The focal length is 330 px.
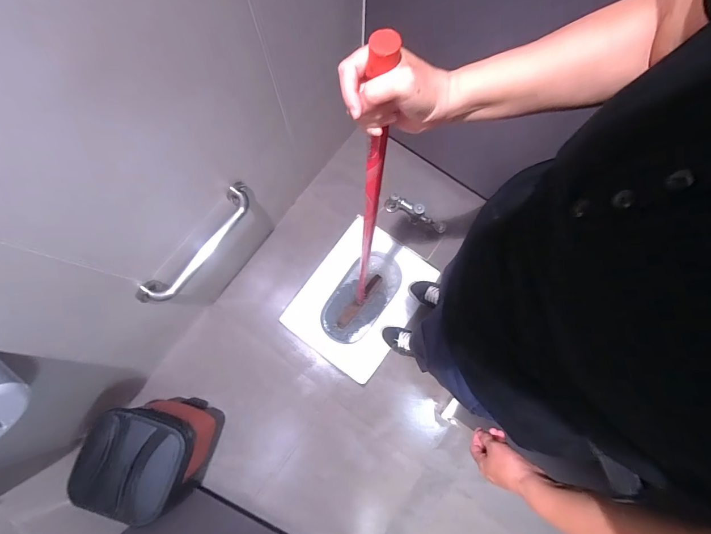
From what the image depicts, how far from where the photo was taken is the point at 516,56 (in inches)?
12.69

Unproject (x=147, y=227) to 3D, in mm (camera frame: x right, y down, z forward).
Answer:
(-546, -103, 871)

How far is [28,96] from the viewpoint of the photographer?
0.597 meters

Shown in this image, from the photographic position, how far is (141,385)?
121.1 cm

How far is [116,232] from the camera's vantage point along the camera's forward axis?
31.86 inches

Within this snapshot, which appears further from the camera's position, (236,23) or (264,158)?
(264,158)

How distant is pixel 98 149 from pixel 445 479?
1556 millimetres

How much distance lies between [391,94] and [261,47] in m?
0.745

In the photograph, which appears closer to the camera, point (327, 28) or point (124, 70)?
point (124, 70)

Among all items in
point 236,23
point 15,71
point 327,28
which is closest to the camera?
point 15,71

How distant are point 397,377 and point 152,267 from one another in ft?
2.965

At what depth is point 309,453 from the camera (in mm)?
1177

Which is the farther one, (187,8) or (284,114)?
(284,114)

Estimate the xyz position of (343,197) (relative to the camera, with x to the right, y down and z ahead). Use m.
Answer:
(-0.052, -0.297, 1.420)

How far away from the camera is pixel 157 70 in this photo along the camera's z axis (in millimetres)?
730

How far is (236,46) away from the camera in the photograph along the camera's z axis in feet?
2.643

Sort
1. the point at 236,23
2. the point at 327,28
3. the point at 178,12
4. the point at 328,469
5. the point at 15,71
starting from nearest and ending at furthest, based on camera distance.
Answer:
the point at 15,71, the point at 178,12, the point at 236,23, the point at 327,28, the point at 328,469

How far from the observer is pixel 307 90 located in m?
1.046

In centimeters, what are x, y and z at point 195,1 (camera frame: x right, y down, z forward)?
(-32.7, -54.2, 67.9)

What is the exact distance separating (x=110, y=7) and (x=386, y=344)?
45.64 inches

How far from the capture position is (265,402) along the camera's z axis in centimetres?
123.6

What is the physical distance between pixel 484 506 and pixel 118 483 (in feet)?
4.241

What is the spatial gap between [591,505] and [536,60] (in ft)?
1.541
